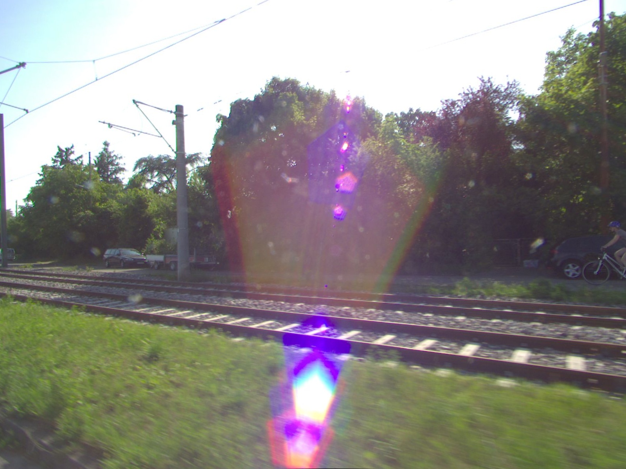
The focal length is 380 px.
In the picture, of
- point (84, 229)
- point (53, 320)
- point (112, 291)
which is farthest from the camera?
point (84, 229)

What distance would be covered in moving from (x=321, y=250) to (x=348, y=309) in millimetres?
12086

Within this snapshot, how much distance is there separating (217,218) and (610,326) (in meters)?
20.8

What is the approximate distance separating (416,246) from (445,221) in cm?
179

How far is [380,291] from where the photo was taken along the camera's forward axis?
11227 mm

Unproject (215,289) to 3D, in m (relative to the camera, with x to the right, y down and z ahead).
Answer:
(-3.41, 1.85, 13.59)

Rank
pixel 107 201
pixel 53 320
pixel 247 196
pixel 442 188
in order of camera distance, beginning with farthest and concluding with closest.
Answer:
1. pixel 107 201
2. pixel 247 196
3. pixel 442 188
4. pixel 53 320

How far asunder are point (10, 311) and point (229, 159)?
56.3ft

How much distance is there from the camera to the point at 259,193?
24278 millimetres

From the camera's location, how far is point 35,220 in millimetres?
43192

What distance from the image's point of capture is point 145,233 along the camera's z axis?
109 ft

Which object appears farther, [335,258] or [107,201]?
[107,201]

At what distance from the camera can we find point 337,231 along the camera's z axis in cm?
1946

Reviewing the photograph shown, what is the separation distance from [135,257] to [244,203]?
35.1 ft

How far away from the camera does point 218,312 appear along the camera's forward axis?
8657mm

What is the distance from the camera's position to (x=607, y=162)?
14015 millimetres

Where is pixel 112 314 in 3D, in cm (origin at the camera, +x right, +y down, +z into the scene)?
(-428, 166, 835)

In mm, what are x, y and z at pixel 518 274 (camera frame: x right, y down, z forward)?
(8181, 1550, 14913)

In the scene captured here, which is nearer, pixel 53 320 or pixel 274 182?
pixel 53 320

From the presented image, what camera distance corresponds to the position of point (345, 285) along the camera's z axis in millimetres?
12118

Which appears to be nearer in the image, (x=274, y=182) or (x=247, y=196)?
(x=274, y=182)

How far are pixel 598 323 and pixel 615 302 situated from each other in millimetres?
2448

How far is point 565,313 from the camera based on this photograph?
772 cm
